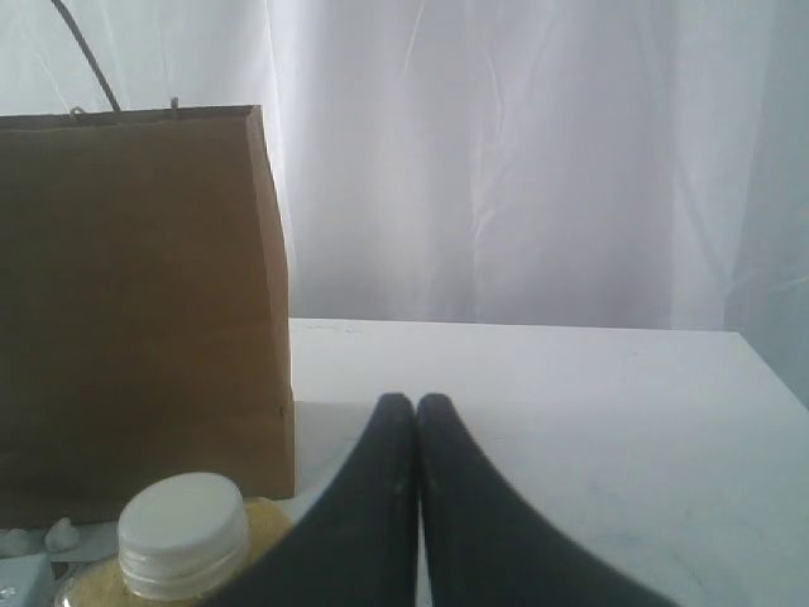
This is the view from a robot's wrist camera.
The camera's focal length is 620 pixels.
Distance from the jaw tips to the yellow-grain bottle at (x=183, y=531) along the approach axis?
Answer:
Roughly 2.3 inches.
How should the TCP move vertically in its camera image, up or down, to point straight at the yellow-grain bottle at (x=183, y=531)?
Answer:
Down.
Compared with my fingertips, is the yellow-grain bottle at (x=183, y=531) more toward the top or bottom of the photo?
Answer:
Bottom.
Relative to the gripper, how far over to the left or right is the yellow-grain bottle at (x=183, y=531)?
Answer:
2.8 inches left.
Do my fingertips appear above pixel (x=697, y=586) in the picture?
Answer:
Yes.
